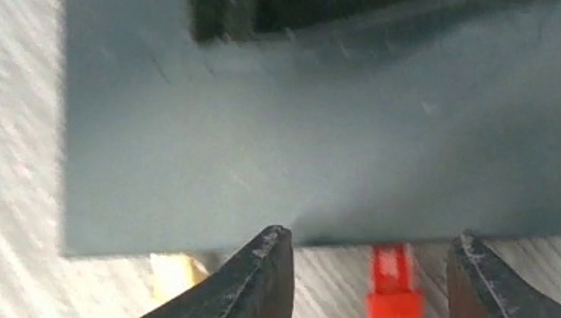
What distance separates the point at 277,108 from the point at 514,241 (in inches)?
2.62

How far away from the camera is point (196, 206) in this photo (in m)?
0.174

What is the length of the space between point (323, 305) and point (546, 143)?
7.5 cm

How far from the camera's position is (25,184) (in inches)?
8.52

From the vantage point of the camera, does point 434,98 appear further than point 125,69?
No

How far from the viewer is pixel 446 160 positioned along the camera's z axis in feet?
0.497

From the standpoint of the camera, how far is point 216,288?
0.108 m

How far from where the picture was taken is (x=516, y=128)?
0.145 metres

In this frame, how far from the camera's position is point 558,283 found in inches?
6.31

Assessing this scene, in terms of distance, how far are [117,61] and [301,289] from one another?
0.079m

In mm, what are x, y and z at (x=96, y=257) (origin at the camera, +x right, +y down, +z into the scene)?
(-49, 27, 189)

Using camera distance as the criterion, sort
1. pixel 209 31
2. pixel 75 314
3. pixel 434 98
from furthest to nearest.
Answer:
pixel 75 314 → pixel 434 98 → pixel 209 31

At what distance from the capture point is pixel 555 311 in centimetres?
9.1

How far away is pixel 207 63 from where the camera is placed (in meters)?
0.175

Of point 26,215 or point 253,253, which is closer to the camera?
point 253,253

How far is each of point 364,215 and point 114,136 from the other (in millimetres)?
71

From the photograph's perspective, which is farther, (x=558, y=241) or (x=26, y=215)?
(x=26, y=215)

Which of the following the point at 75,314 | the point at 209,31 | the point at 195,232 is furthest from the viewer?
the point at 75,314

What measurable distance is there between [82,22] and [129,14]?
0.015 m

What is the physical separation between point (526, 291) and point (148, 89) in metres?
0.117

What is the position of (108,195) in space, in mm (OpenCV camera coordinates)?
(-45, 10, 183)

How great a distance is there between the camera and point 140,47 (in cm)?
18.3

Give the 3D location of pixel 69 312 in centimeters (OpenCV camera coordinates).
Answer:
(-6.2, 4.6, 20.7)
